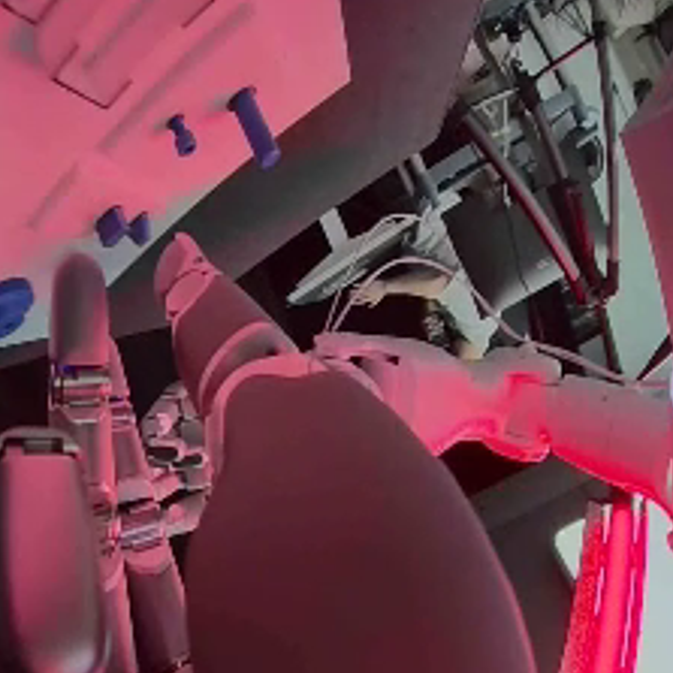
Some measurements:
[INFO] pixel (430,206) camera depth: 141.8cm
[INFO] pixel (104,89) distance to camera: 15.4cm
[INFO] pixel (104,89) ↔ pixel (430,206) distance: 136.0cm
[INFO] pixel (393,119) ↔ pixel (179,122) distance: 34.7cm
[INFO] pixel (270,98) depth (from camera): 29.3cm
[INFO] pixel (393,119) depth estimate: 51.1cm
